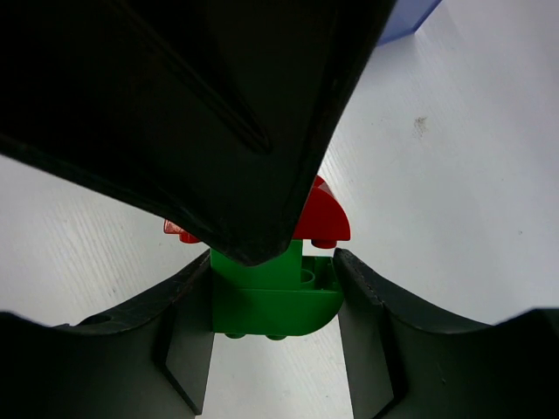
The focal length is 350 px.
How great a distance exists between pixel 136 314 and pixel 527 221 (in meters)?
0.368

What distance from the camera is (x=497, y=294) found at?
0.315m

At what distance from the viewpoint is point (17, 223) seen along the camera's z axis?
28.7cm

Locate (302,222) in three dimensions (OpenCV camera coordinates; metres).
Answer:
(0.009, 0.005, 0.113)

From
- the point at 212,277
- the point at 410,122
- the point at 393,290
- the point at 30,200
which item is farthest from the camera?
the point at 410,122

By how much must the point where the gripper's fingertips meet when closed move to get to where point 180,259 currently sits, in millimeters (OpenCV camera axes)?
(-82, 23, 146)

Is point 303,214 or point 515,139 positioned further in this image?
point 515,139

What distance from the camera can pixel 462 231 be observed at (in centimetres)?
31.9

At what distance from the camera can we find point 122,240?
29.2 cm

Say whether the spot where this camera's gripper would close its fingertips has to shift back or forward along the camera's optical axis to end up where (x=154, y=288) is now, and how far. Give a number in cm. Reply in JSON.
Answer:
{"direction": "back", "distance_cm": 5.0}

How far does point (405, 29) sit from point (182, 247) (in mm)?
288

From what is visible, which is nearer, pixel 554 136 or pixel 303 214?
pixel 303 214

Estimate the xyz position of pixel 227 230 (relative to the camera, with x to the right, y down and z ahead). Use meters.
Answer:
(-0.011, 0.005, 0.074)

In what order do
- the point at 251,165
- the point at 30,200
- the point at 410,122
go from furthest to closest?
the point at 410,122
the point at 30,200
the point at 251,165

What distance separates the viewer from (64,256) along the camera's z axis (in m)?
0.287

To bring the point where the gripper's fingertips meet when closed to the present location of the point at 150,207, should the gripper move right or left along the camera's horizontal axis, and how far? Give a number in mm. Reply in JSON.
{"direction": "left", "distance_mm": 23}

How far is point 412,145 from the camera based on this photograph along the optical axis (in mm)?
325

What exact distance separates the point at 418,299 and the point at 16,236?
32.2cm

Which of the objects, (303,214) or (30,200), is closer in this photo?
(303,214)

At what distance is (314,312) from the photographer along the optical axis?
0.398 feet

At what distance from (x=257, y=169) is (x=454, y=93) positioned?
0.342 metres

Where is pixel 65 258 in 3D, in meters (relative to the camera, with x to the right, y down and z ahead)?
(-0.177, 0.043, 0.287)

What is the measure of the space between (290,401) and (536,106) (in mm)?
367

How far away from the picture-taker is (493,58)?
34.2cm

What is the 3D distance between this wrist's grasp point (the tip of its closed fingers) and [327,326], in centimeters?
17.6

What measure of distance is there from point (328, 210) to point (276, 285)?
3.2 cm

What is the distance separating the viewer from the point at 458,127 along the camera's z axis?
0.331 m
